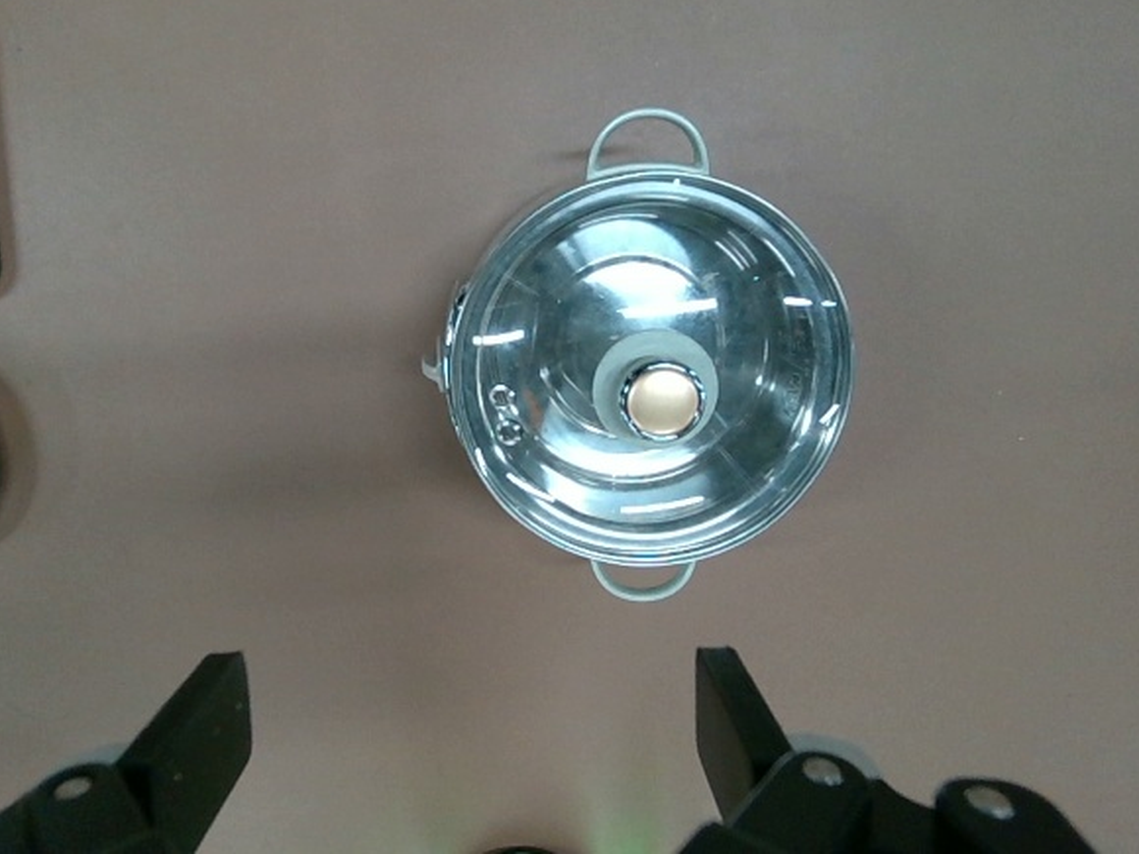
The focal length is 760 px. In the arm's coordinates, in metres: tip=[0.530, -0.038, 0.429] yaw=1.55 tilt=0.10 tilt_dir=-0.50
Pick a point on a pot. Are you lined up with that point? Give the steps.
Pot: at (643, 368)
Spot straight below the gripper: (527, 362)
Gap right in the picture ≈ 0.066 m
Gap up in the picture ≈ 0.015 m
Picture right, in the arm's axes = (cos(yaw), sin(yaw)) = (cos(1.55), sin(1.55)) = (0.021, 1.000)
Picture up, in the arm's axes = (-sin(yaw), cos(yaw)) = (-1.000, 0.021)
Move = gap right × picture right + gap up × picture up = 0.066 × (0.021, 1.000) + 0.015 × (-1.000, 0.021) = (-0.014, 0.066) m
Goal = tip + move = (0.530, -0.038) + (-0.014, 0.066) = (0.516, 0.028) m
Distance to move = √((-0.014)² + 0.066²) = 0.067 m
Lined up (within 0.02 m)? 0.067 ≥ 0.02, so no
